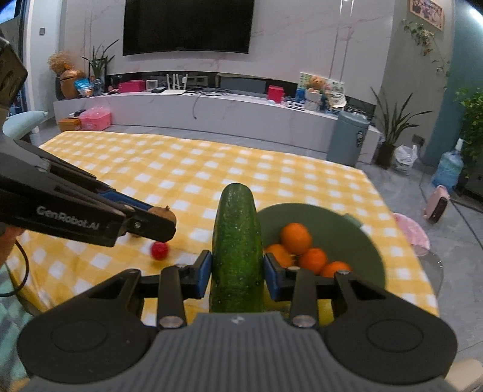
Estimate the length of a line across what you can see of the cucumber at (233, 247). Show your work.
Real size ≈ 3.3 cm
Edge pixels: (212, 247), (262, 248)
Apparent size = √((262 − 212)² + (248 − 247)²) = 50 px
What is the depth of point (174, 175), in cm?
50.9
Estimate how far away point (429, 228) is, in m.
1.099
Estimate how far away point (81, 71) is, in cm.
179.0
